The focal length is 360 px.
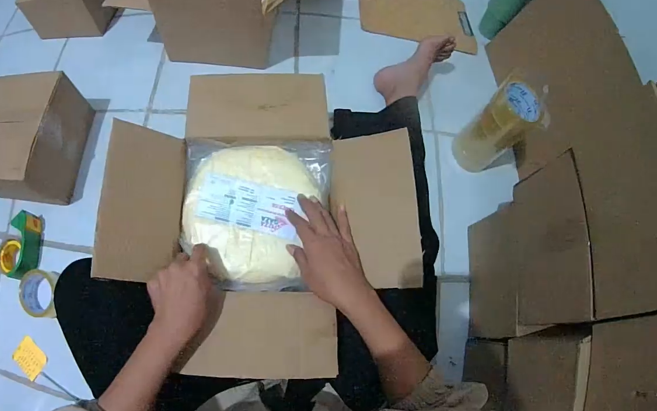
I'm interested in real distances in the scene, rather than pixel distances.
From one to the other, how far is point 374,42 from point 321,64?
0.164 metres

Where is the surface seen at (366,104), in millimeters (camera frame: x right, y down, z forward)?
(84, -210, 737)

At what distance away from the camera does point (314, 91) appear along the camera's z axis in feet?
1.812

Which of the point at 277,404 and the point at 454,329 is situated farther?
the point at 454,329

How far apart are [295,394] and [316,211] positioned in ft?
0.812

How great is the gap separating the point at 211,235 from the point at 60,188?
37.5 centimetres

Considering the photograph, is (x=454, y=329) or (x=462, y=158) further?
(x=462, y=158)

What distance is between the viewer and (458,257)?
0.688 meters

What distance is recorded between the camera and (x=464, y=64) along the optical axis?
33.19 inches

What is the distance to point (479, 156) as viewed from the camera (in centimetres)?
69.7

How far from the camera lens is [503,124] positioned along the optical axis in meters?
0.585

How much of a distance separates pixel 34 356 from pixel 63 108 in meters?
0.501

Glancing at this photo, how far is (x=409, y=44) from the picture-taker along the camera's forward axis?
0.837 metres

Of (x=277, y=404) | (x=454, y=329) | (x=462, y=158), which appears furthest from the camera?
(x=462, y=158)

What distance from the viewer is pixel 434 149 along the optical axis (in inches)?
29.75

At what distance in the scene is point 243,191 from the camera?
498mm

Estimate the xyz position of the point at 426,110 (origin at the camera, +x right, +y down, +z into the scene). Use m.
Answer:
(0.230, -0.212, 0.783)

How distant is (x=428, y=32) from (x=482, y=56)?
16.6 cm

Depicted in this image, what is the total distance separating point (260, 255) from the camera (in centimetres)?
48.1

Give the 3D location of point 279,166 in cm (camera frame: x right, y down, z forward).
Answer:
(-7.1, -5.7, 52.2)

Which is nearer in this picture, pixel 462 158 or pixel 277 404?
pixel 277 404

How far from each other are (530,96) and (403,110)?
26.6cm

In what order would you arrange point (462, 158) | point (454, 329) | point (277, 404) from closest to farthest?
point (277, 404), point (454, 329), point (462, 158)
